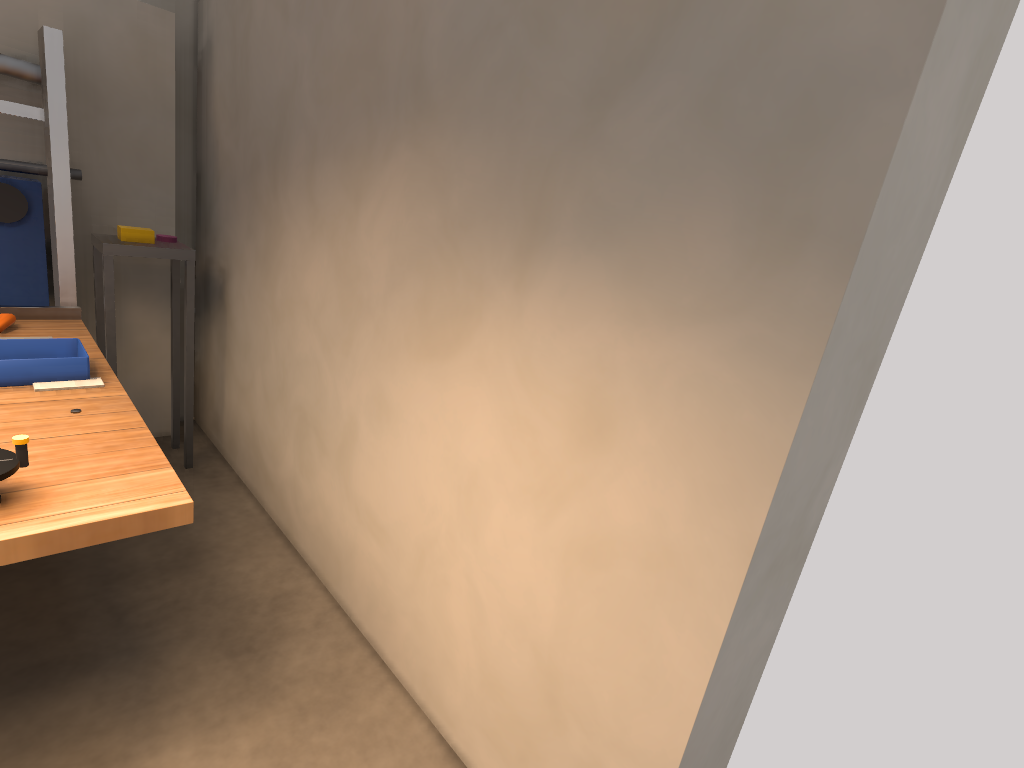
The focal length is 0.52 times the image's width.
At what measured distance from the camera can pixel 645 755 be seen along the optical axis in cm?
116.1

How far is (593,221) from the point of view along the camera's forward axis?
1152 millimetres

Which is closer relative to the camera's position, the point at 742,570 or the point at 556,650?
the point at 742,570

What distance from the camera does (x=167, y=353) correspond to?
121.67 inches

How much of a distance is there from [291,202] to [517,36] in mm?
1304

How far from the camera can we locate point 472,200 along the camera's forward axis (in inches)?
55.97

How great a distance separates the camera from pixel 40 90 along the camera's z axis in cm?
241.3

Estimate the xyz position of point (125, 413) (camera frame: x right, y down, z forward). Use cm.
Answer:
(-119.7, 9.1, 170.7)

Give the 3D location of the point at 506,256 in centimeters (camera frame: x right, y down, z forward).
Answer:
(-1.3, -31.2, 134.7)

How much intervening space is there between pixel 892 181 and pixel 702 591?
75.1cm

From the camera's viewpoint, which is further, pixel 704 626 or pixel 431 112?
pixel 431 112

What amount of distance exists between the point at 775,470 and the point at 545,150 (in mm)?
821

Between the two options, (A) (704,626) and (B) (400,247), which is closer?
(A) (704,626)

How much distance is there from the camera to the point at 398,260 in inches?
66.49

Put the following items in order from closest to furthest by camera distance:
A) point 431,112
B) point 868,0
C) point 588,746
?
point 868,0 → point 588,746 → point 431,112

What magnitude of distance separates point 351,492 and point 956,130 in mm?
1924

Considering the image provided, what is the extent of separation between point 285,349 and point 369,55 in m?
1.211

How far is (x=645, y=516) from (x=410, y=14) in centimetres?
148.6

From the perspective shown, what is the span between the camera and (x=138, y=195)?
2.768 metres

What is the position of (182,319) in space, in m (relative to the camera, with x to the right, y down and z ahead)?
(-1.952, -0.382, 3.266)

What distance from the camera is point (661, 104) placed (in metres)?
1.021

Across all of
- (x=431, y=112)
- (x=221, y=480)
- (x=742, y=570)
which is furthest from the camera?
(x=221, y=480)

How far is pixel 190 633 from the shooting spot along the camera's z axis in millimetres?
1920
